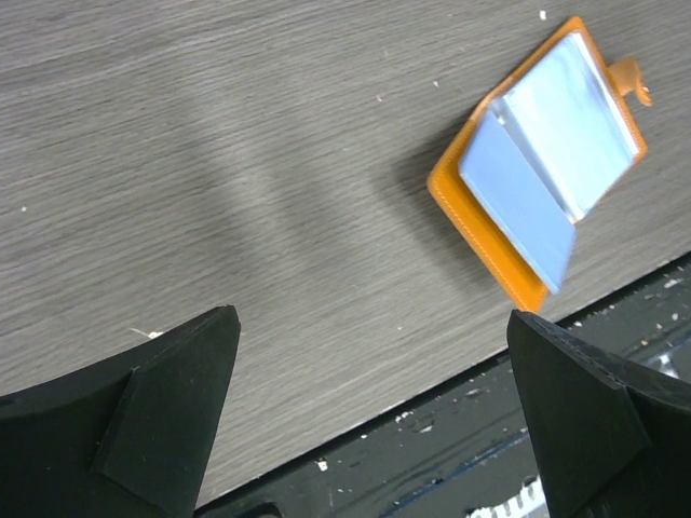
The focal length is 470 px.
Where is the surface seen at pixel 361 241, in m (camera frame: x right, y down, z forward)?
(0.009, -0.010, 0.259)

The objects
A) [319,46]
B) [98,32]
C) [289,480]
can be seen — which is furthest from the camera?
[289,480]

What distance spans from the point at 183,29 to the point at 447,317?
0.207 metres

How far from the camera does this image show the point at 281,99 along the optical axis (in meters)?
0.234

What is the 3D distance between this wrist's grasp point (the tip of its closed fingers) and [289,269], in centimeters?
11.0

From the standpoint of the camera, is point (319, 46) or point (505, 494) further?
point (505, 494)

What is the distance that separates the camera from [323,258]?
255 millimetres

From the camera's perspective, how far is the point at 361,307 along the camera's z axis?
10.51 inches

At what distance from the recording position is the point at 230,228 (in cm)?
23.9

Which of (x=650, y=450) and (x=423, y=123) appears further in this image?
(x=423, y=123)

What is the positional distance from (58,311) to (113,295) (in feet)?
0.079

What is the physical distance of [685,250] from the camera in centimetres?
33.0

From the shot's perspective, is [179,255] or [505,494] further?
[505,494]

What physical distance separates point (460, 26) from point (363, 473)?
26.8 centimetres

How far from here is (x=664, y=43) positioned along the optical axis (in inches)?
11.45

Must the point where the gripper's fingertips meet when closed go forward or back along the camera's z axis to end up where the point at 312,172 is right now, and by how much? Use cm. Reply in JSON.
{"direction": "forward", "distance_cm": 9.6}

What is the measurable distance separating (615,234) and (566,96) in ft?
0.353

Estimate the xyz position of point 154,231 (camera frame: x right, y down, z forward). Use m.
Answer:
(-0.091, -0.013, 0.230)

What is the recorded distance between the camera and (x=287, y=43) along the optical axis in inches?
9.06

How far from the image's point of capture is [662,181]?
12.29 inches

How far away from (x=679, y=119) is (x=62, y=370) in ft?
1.326

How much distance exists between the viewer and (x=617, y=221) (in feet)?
1.009

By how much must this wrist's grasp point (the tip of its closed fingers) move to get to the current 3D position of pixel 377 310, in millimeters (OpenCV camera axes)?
(11, 11, 121)

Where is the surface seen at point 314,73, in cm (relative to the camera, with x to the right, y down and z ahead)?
(-1.5, -9.3, 23.6)

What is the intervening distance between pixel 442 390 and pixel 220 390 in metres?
0.192

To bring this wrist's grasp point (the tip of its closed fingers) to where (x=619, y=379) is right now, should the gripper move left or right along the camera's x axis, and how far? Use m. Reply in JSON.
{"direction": "right", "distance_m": 0.043}

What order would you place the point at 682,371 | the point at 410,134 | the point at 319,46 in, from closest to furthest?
1. the point at 319,46
2. the point at 410,134
3. the point at 682,371
